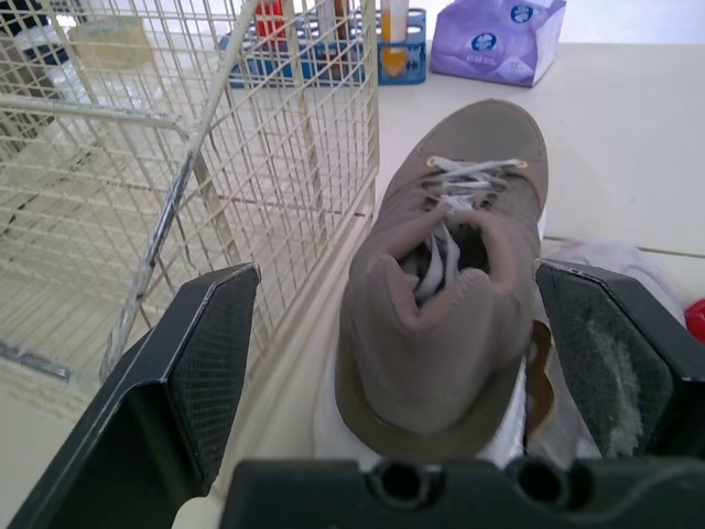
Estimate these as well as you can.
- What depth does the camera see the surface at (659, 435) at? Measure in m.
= 0.062
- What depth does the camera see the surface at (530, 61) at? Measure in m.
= 0.452
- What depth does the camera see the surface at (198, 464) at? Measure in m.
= 0.068
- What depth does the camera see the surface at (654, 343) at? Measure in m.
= 0.063
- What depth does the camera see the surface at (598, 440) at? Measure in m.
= 0.076
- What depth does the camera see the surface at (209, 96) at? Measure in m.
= 0.115
